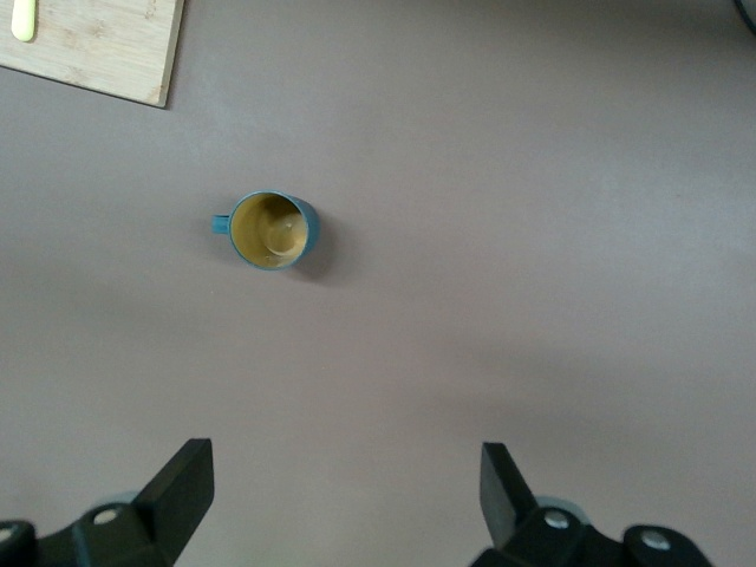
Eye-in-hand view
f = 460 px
Question: Tell me which way, left or right, the TCP should go for the cup.
Answer: left

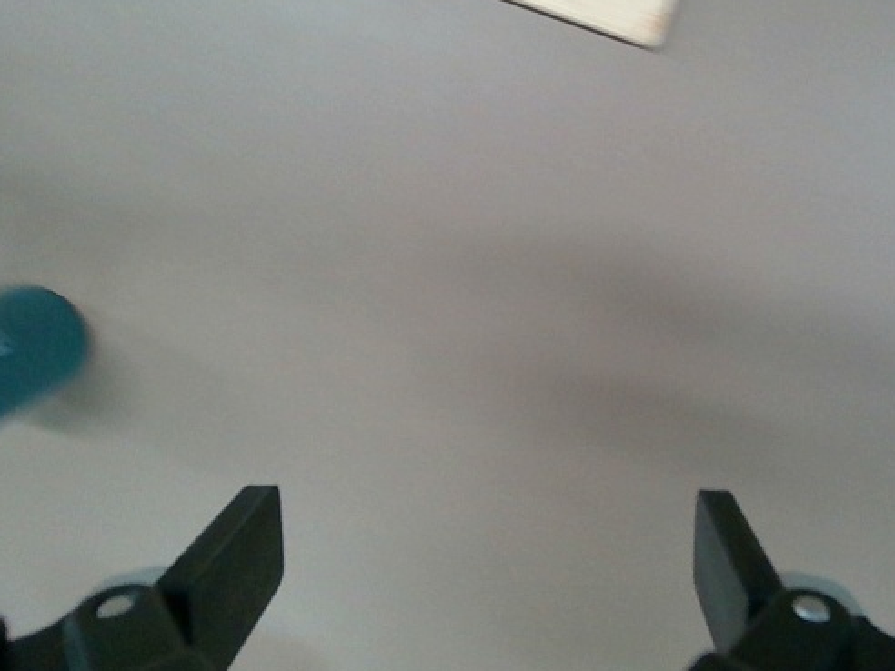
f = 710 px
Question: Tell me which way, left or right, the TCP should go for the dark teal cup.
Answer: left

